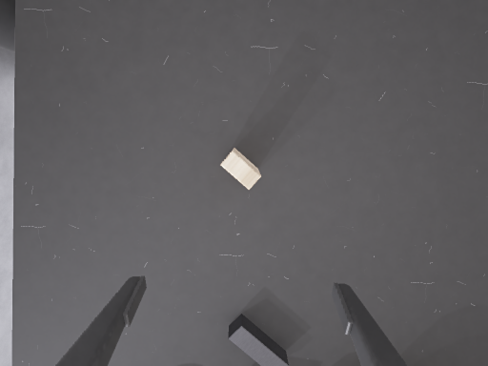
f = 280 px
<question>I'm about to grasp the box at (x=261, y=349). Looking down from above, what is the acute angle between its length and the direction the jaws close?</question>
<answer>41 degrees.</answer>
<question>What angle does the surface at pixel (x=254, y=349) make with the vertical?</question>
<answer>90 degrees.</answer>
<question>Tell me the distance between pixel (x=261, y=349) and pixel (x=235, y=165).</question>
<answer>231 mm.</answer>
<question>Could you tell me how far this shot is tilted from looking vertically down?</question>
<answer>10 degrees.</answer>
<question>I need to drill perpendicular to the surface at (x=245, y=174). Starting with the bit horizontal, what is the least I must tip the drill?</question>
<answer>90 degrees.</answer>
